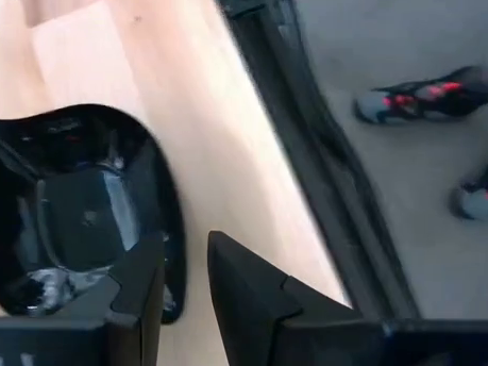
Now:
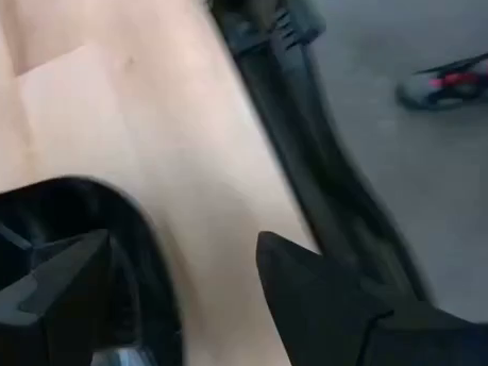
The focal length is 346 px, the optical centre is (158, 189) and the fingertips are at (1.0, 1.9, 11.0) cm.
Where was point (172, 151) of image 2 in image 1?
[175, 95]
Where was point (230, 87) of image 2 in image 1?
[224, 44]
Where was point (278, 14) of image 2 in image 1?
out of view
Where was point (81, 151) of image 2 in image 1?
[90, 93]
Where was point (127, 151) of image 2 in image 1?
[133, 95]
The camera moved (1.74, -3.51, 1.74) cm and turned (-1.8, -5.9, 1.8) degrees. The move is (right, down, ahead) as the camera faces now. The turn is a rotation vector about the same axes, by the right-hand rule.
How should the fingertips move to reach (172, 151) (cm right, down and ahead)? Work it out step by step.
Same point in image 1: (175, 95)
Lens distortion: small
With the camera's turn undone = (175, 95) rotated by (1.8, 5.9, -1.8) degrees = (208, 81)
Parallax in y = 81 - 151 = -70 px
Pixels from centre = 81 - 189 = -108 px
Depth = (focal length * move down - pixels from centre * move ahead) / parallax = (346 * (-3.51) - (-108) * 1.74) / (-70) = (-1214.46 - (-187.92)) / (-70) = -1026.54 / (-70) = 14.7 cm
Right of the camera = (x - centre x) * depth / focal length = (172 - 158) * 14.7 / 346 = 0.6 cm
Down from the camera = (y - centre y) * depth / focal length = (151 - 189) * 14.7 / 346 = -1.6 cm
From the fingertips = (right, down, depth) - fingertips = (0.6, -1.6, 14.7) - (1.0, 1.9, 11.0) = (-0.4, -3.5, 3.7) cm
Between the fingers? no
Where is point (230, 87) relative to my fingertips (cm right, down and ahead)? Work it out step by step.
Same point in image 1: (224, 44)
Lens distortion: small
With the camera's turn undone = (224, 44) rotated by (1.8, 5.9, -1.8) degrees = (258, 25)
Parallax in y = 25 - 87 = -62 px
Pixels from centre = 25 - 189 = -164 px
Depth = (focal length * move down - pixels from centre * move ahead) / parallax = (346 * (-3.51) - (-164) * 1.74) / (-62) = (-1214.46 - (-285.36)) / (-62) = -929.1 / (-62) = 15.0 cm
Right of the camera = (x - centre x) * depth / focal length = (230 - 158) * 15.0 / 346 = 3.1 cm
Down from the camera = (y - centre y) * depth / focal length = (87 - 189) * 15.0 / 346 = -4.4 cm
From the fingertips = (right, down, depth) - fingertips = (3.1, -4.4, 15.0) - (1.0, 1.9, 11.0) = (2.1, -6.3, 4.0) cm
Between the fingers? no
